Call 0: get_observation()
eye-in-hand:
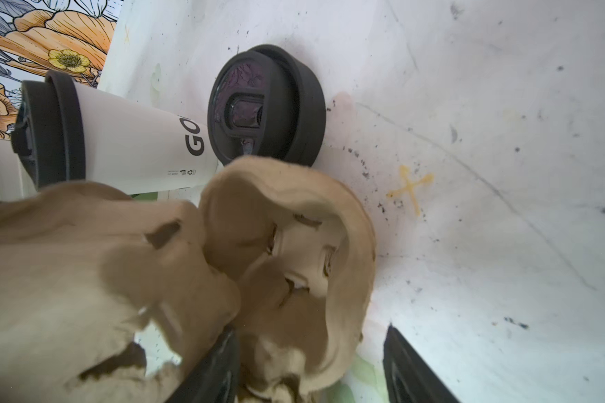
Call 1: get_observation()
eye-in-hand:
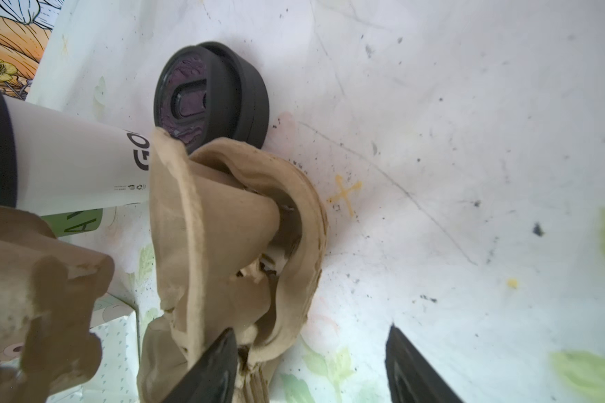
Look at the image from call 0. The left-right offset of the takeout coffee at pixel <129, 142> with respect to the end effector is 13 centimetres left.
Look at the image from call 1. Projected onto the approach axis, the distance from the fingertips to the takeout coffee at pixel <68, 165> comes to 10 centimetres.
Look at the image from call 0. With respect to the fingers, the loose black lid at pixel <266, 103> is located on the left.
